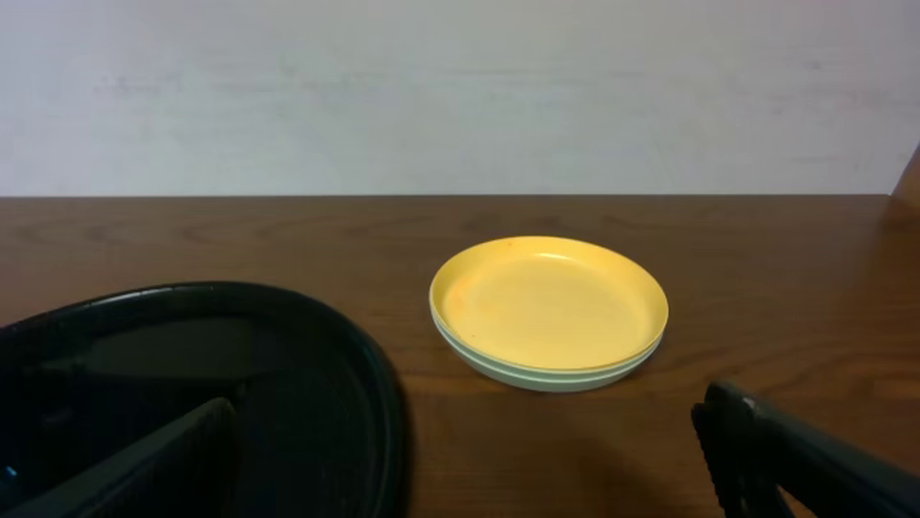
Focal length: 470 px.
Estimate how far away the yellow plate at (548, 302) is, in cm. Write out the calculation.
True span ≈ 18.6 cm
Opposite edges: (430, 295), (668, 311)
Span in the image = √((668 - 430)² + (311 - 295)²) = 239 px
Distance from the camera = focal length · true span / span in the image = 470 · 18.6 / 239 = 36.6 cm
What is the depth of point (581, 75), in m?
0.540
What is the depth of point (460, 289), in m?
0.406
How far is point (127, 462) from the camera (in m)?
0.068
